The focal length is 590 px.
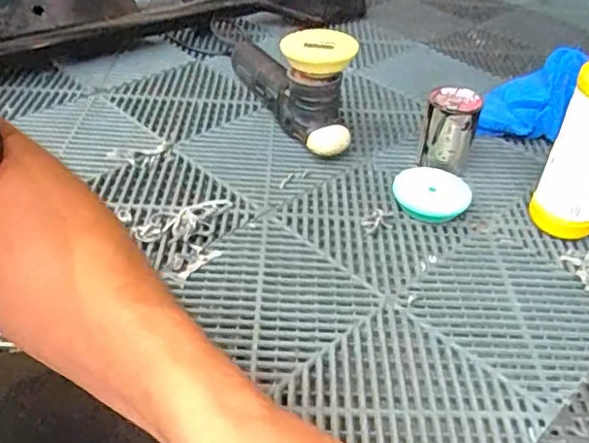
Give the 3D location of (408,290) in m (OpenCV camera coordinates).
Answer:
(0.125, 0.076, 0.638)

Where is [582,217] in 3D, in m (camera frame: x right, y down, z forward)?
(0.349, -0.005, 0.697)

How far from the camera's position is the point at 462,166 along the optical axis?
825mm

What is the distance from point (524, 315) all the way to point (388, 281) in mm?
151

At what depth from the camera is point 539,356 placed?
0.577 meters

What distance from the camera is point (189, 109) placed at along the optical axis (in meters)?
0.946

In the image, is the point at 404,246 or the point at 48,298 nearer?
the point at 48,298

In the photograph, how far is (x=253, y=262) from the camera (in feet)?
2.206

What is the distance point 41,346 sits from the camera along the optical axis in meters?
0.288

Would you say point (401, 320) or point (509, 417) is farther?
point (401, 320)

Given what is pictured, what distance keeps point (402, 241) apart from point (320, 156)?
18.5 centimetres

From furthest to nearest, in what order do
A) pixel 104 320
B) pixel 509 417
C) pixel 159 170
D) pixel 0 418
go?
1. pixel 159 170
2. pixel 509 417
3. pixel 0 418
4. pixel 104 320

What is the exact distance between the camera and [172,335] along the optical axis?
0.805 feet

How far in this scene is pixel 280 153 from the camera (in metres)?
0.845

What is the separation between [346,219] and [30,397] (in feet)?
1.464

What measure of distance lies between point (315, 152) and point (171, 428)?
0.620 meters

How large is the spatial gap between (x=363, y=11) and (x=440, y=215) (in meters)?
0.674

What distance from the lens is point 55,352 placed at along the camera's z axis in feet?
0.917

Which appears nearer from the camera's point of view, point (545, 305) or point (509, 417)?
point (509, 417)

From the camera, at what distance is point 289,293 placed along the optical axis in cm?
63.8

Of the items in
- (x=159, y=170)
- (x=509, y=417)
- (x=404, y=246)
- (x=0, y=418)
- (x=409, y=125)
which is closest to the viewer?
(x=0, y=418)

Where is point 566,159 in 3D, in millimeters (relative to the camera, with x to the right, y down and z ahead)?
(323, -73, 688)

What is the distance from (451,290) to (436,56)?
25.58 inches
